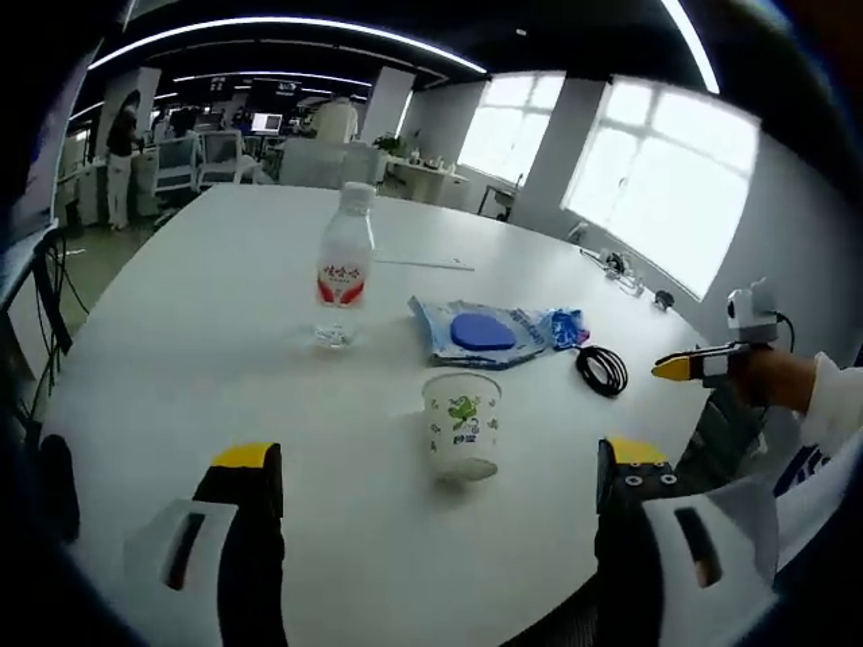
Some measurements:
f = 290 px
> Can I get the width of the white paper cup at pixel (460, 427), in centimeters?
roughly 6 centimetres
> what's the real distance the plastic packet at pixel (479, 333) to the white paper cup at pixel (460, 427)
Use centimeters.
roughly 21 centimetres
